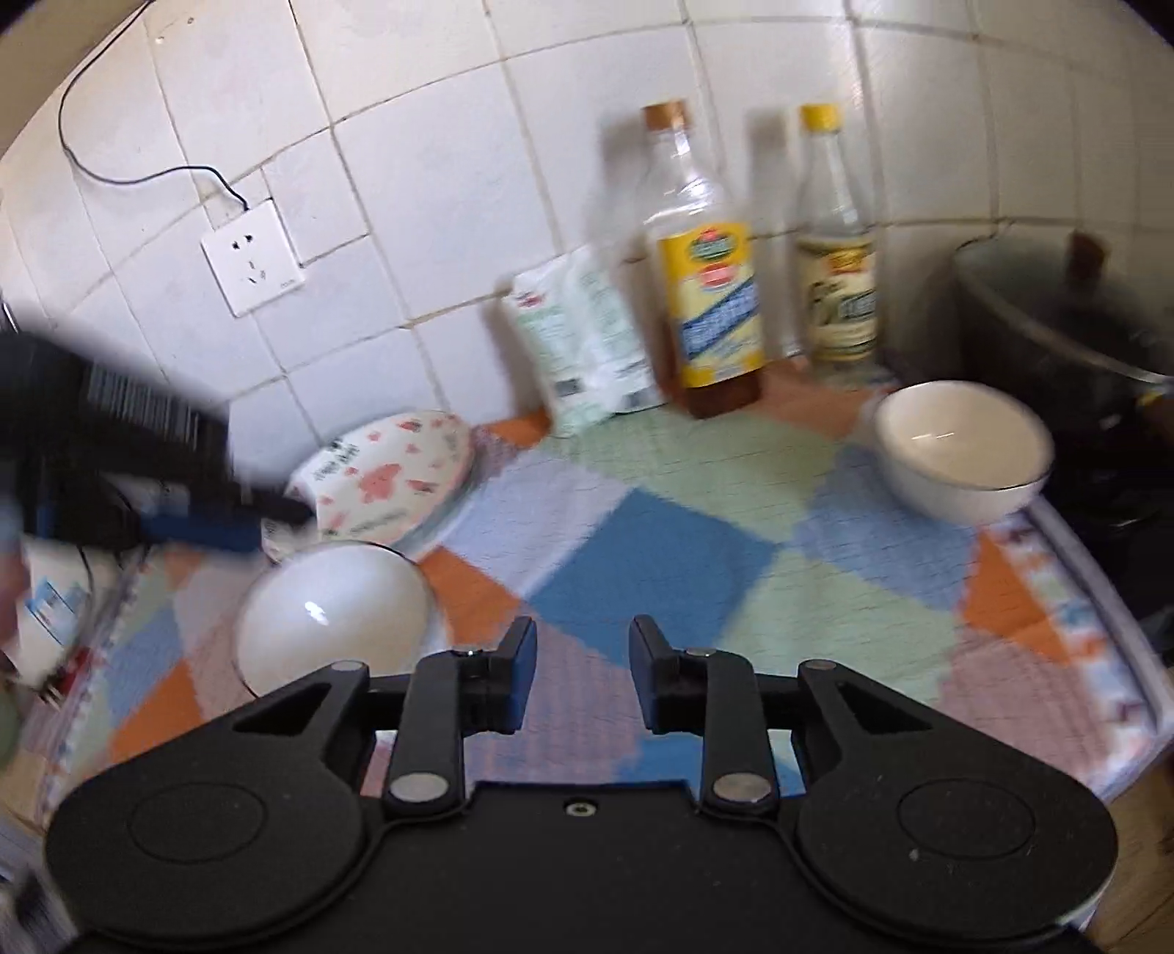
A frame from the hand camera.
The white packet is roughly 94 millimetres across.
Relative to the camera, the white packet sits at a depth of 438 millimetres.
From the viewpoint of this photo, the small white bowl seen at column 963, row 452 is 308 millimetres away.
